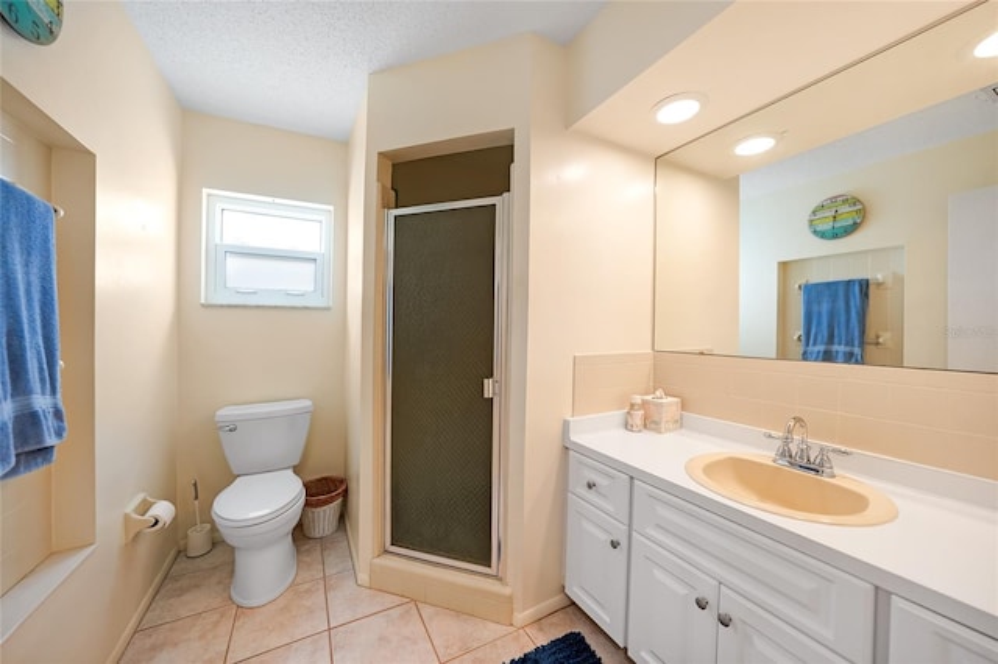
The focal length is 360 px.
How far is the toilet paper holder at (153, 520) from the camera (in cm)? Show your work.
Opposite edges: (123, 515), (176, 515)
Physical size parallel to the image plane ~ 21.5 cm
Size in the image = 176 - 123 = 53 px
Distance = focal length * physical size / size in the image = 360 * 21.5 / 53 = 146.0 cm
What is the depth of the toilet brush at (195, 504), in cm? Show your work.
Opposite edges: (194, 478), (199, 524)
Physical size parallel to the image plane ~ 26.5 cm
Size in the image = sqrt((199 - 194)**2 + (524 - 478)**2) = 46 px
Distance = focal length * physical size / size in the image = 360 * 26.5 / 46 = 207.4 cm
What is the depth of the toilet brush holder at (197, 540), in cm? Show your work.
Opposite edges: (199, 523), (199, 557)
Physical size parallel to the image plane ~ 18.5 cm
Size in the image = 557 - 523 = 34 px
Distance = focal length * physical size / size in the image = 360 * 18.5 / 34 = 195.9 cm
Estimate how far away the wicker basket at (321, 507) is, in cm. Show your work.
Opposite edges: (324, 475), (324, 537)
Physical size parallel to the image plane ~ 36.7 cm
Size in the image = 537 - 475 = 62 px
Distance = focal length * physical size / size in the image = 360 * 36.7 / 62 = 213.1 cm
